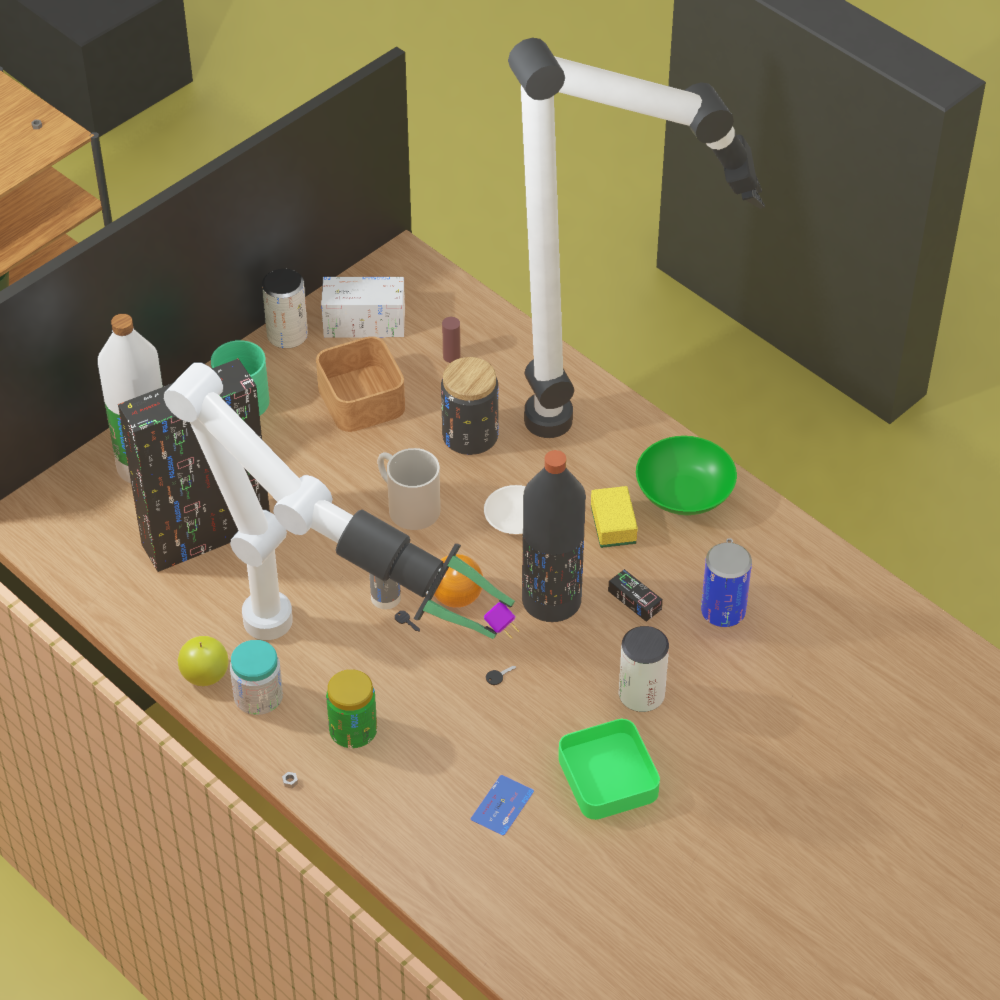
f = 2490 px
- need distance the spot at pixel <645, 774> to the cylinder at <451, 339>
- Straight line: 0.84 m.
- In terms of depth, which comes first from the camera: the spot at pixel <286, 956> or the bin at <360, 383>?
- That's the spot at pixel <286, 956>.
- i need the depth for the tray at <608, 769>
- Approximately 3.47 m.
